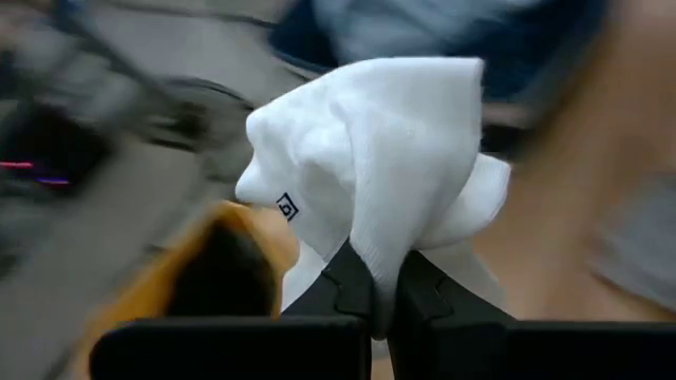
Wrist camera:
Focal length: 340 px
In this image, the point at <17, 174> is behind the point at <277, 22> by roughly 1734 mm.
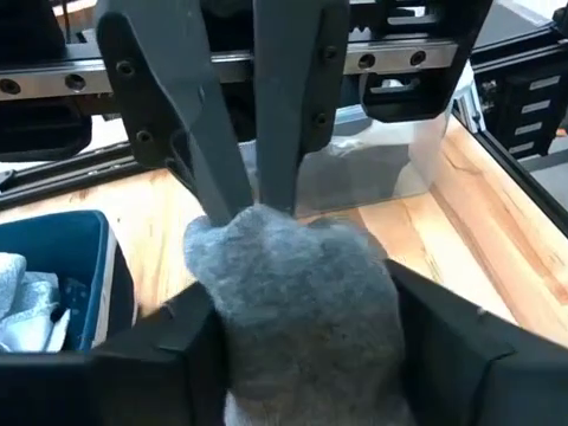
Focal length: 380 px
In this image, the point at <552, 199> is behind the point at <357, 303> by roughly 355 mm.
